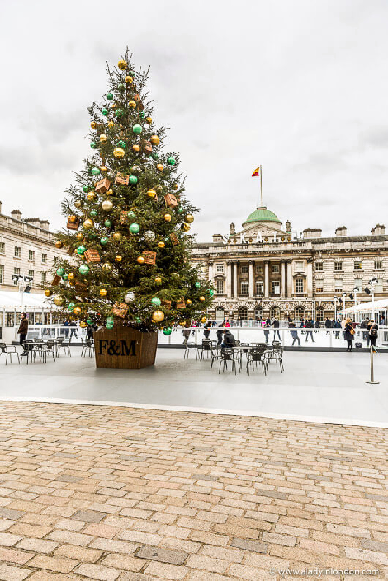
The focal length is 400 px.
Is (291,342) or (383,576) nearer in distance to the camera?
(383,576)

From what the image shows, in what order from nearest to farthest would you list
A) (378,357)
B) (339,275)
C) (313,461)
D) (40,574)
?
(40,574) < (313,461) < (378,357) < (339,275)

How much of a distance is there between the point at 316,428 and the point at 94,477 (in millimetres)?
3664

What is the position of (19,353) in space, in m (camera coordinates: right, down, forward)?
(-7.52, 2.71, 17.41)

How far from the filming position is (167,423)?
21.6 ft

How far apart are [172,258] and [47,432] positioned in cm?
720

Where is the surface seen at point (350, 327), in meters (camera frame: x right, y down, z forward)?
(7.10, 1.69, 18.20)

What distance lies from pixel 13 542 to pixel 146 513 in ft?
3.55

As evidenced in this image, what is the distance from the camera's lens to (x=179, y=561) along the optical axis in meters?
2.86

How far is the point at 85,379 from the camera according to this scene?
10688mm

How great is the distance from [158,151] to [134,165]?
6.24 feet

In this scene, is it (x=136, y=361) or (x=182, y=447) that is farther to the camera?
(x=136, y=361)

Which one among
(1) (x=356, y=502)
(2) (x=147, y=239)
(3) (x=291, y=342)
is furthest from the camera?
(3) (x=291, y=342)

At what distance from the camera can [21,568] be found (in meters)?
2.77

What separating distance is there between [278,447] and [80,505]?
9.30 ft

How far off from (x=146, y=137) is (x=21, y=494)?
37.2 feet

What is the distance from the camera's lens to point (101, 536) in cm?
318

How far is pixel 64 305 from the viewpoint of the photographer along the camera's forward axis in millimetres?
11969

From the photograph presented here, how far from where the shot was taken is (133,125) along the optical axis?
41.5 feet

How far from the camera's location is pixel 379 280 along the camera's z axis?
7106 centimetres

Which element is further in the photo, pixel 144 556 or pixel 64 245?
pixel 64 245

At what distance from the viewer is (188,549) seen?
3012 mm

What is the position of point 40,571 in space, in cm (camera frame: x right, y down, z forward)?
(-104, 191, 273)
